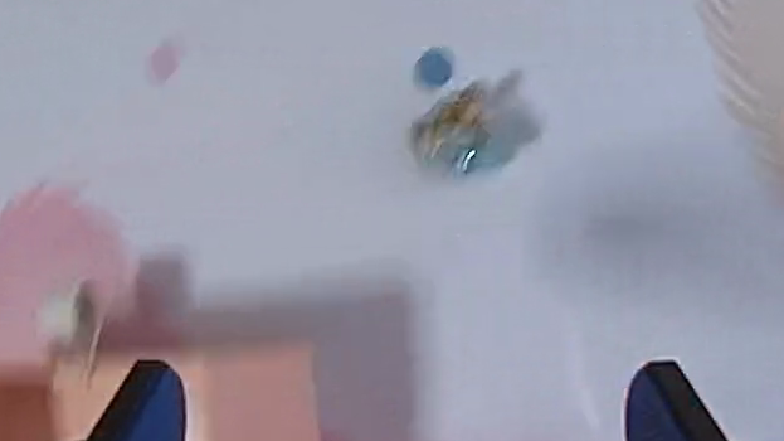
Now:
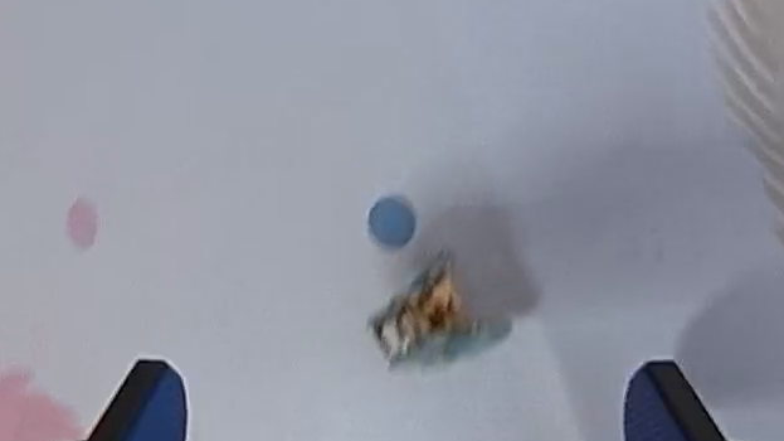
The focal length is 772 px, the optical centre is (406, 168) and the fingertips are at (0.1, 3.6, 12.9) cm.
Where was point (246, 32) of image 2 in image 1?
out of view
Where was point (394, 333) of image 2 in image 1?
[429, 136]
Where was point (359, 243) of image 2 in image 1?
[403, 83]
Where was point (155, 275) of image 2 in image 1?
[219, 106]
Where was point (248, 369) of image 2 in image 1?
[290, 183]
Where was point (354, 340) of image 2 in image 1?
[388, 150]
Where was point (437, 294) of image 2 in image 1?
[464, 110]
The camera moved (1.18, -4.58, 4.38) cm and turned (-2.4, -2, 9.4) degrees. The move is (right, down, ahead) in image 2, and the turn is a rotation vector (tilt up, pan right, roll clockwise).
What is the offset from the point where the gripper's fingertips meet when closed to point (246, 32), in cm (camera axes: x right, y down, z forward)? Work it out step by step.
In image 1: out of view, so can't triangulate
Depth by eye ~ 16.9 cm
Right of the camera ~ -3.6 cm
Down from the camera ~ -3.1 cm
From the fingertips = (right, down, depth) - fingertips = (-3.6, -3.1, 16.9) - (0.1, 3.6, 12.9) = (-3.7, -6.7, 4.0) cm
Would closing now pinch that exact spot? no
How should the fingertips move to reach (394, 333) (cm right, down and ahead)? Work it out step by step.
In image 1: (429, 136)
Lens distortion: small
Corrected for the turn = (429, 136) rotated by (2.4, 2, -9.4) degrees = (448, 98)
Parallax in y = 98 - 333 = -235 px
Pixels from centre = 98 - 168 = -70 px
Depth = (focal length * move down - pixels from centre * move ahead) / parallax = (772 * (-4.58) - (-70) * 4.38) / (-235) = (-3535.76 - (-306.6)) / (-235) = -3229.16 / (-235) = 13.7 cm
Right of the camera = (x - centre x) * depth / focal length = (394 - 406) * 13.7 / 772 = -0.2 cm
Down from the camera = (y - centre y) * depth / focal length = (333 - 168) * 13.7 / 772 = 2.9 cm
From the fingertips = (right, down, depth) - fingertips = (-0.2, 2.9, 13.7) - (0.1, 3.6, 12.9) = (-0.3, -0.7, 0.8) cm
Would closing now pinch that exact spot? maybe
